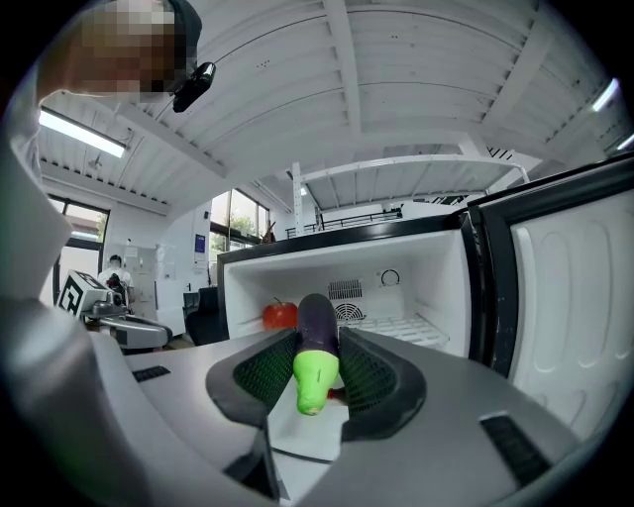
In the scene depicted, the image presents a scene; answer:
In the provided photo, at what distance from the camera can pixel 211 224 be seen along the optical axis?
3.45m

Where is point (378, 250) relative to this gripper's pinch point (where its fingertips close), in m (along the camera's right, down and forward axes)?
(0.097, -0.057, 0.102)

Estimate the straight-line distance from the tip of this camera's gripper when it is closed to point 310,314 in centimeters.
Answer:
1.4

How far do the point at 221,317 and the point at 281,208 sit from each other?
635.2 cm

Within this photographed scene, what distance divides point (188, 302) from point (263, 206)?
14.042 ft

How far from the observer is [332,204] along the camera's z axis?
54.69 inches

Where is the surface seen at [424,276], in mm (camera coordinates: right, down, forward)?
(211, 47, 257)

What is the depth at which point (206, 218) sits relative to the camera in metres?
3.26

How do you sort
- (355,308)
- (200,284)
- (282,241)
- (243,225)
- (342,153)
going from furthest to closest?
(243,225) > (200,284) > (342,153) > (355,308) > (282,241)

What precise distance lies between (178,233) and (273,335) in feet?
12.60

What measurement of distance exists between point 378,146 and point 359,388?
6.803ft

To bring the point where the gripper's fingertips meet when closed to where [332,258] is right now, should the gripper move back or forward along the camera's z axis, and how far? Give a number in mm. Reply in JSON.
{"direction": "forward", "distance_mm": 147}

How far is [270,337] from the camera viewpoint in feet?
0.28

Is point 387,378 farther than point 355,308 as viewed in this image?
No

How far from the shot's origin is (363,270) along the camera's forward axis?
0.38m

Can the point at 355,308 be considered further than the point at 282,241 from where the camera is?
Yes

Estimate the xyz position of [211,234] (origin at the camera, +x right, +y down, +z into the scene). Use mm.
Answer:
(-2801, -500, 3461)

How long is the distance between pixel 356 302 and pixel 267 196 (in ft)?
18.66

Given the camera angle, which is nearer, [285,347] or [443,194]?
[285,347]

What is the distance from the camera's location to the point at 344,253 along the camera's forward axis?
0.21 m

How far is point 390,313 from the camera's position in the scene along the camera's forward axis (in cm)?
34.3

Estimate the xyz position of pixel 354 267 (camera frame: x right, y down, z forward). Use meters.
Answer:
(0.096, 0.039, 0.383)

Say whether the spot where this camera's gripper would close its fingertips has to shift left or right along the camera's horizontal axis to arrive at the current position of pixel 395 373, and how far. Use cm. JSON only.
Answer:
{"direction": "right", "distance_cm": 4.1}

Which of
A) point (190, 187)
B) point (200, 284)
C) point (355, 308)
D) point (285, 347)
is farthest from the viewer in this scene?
point (200, 284)

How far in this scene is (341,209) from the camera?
1.49 metres

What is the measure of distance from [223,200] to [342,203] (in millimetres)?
4056

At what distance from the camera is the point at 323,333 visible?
10.6 centimetres
